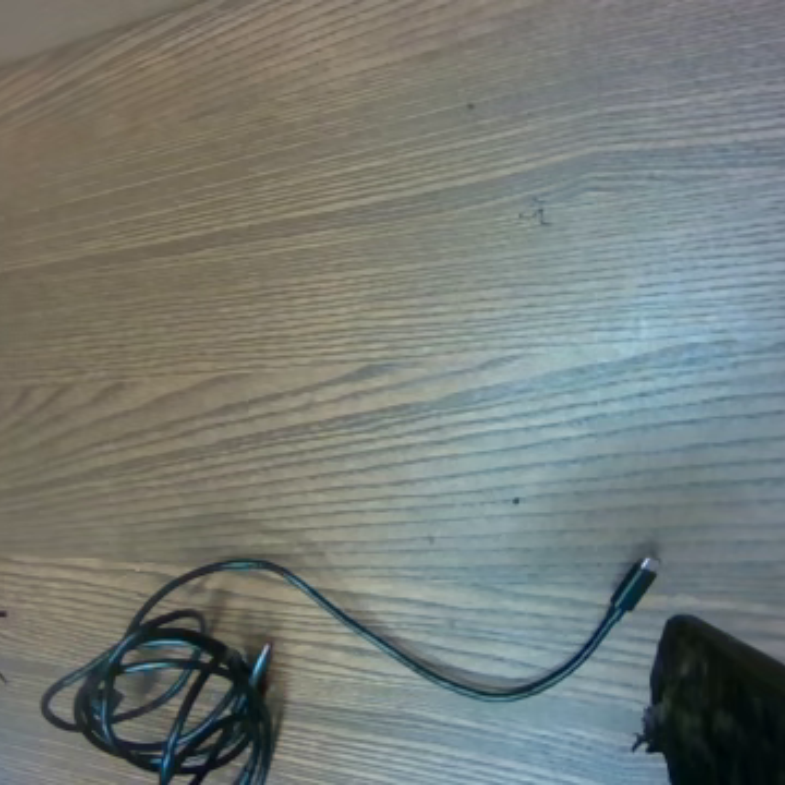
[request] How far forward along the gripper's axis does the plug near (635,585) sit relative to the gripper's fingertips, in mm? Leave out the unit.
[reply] 196
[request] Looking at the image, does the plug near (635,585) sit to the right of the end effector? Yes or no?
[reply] yes
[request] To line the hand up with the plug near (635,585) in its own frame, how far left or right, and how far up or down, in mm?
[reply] right by 153; down by 154
